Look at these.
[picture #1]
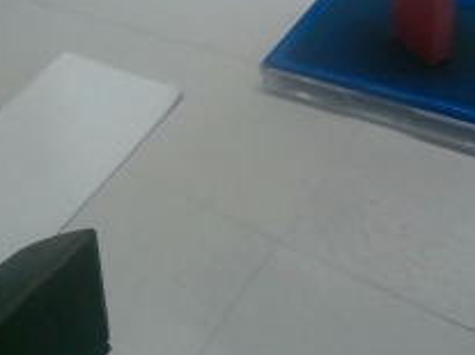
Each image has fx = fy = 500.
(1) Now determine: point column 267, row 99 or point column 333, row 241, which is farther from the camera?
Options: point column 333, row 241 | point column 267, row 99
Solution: point column 267, row 99
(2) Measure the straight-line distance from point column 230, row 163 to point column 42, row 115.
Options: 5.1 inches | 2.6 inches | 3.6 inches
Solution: 5.1 inches
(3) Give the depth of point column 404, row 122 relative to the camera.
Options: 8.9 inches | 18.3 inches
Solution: 8.9 inches
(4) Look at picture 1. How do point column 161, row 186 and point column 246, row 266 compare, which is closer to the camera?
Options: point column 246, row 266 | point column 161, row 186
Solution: point column 246, row 266
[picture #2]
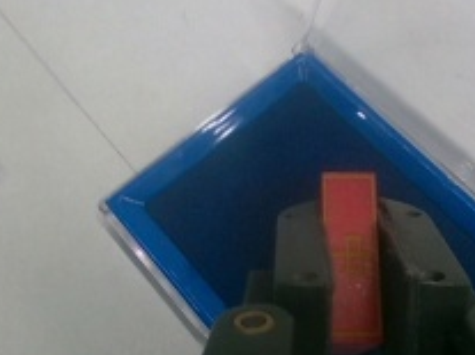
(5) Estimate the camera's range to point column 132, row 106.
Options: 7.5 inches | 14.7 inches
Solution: 7.5 inches
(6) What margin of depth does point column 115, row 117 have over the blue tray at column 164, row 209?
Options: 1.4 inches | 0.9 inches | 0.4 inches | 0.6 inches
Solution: 1.4 inches
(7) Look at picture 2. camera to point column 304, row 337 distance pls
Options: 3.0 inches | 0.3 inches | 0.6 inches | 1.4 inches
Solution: 3.0 inches
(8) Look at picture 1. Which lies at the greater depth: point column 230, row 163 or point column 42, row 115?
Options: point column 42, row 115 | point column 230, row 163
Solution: point column 42, row 115
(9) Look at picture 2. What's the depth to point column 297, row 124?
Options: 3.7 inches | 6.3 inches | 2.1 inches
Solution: 6.3 inches
